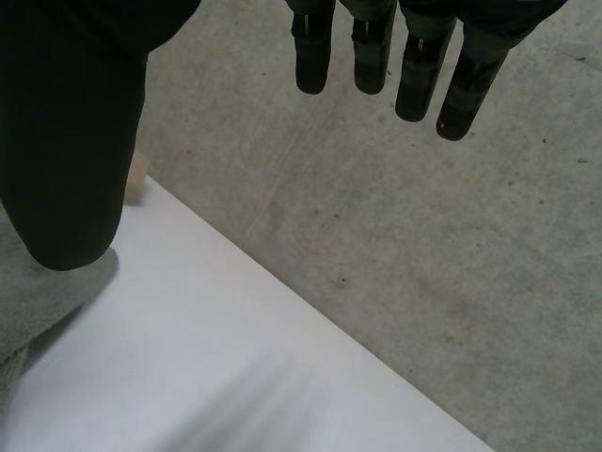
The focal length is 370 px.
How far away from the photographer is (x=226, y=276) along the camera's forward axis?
0.615 m

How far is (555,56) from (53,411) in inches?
29.06

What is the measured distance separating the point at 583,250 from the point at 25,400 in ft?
2.262

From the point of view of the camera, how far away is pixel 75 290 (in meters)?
0.395

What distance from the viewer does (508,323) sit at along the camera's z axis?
586 millimetres

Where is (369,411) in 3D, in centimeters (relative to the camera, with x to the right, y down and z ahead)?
(9.7, 25.7, 50.1)

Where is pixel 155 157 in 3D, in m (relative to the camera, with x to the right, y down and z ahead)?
(-0.318, -0.146, 0.827)

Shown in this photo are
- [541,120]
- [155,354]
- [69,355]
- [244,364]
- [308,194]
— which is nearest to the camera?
[69,355]

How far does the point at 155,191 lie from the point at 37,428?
56.6 cm

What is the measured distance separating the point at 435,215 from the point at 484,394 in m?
0.305

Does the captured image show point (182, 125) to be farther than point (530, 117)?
Yes

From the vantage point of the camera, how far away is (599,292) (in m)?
0.540

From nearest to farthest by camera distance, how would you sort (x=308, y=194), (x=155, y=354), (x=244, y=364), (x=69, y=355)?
(x=69, y=355) → (x=155, y=354) → (x=244, y=364) → (x=308, y=194)

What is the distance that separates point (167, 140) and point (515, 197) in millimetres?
684

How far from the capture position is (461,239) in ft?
1.986

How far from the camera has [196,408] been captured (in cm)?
35.1

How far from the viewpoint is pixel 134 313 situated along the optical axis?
0.417m

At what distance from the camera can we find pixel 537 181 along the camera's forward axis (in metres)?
0.561

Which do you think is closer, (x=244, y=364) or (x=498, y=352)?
(x=244, y=364)

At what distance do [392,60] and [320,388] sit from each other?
0.531 meters

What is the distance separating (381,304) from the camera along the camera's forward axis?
65.9cm

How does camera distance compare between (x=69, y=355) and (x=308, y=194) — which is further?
(x=308, y=194)

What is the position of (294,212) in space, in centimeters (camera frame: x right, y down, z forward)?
(-0.5, -2.0, 71.1)
